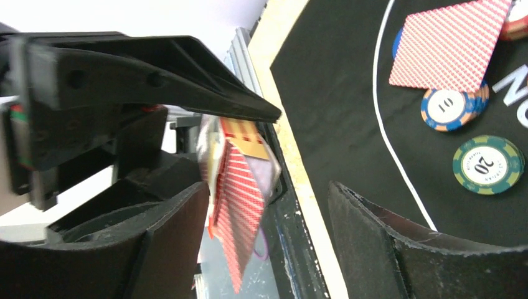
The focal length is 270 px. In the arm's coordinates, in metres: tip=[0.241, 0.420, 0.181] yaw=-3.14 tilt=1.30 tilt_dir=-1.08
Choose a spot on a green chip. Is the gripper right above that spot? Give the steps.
Green chip: at (488, 159)
Where the gripper would land: (265, 201)
Error right in the picture ≈ 0.051 m
Error up in the picture ≈ 0.029 m
Picture right, in the arm's axes = (cos(yaw), sin(yaw)) = (cos(-3.14), sin(-3.14)) = (-1.000, -0.002)
Picture up, in the arm's axes = (-sin(yaw), cos(yaw)) = (0.002, -1.000)
Move = error right × picture right + error up × picture up = 0.051 × (-1.000, -0.002) + 0.029 × (0.002, -1.000) = (-0.051, -0.029) m
New position = tip + move = (0.241, 0.420) + (-0.051, -0.029) = (0.190, 0.391) m
Distance to move = √((-0.051)² + (-0.029)²) = 0.059 m
Lined up (within 0.02 m)? 0.059 ≥ 0.02, so no
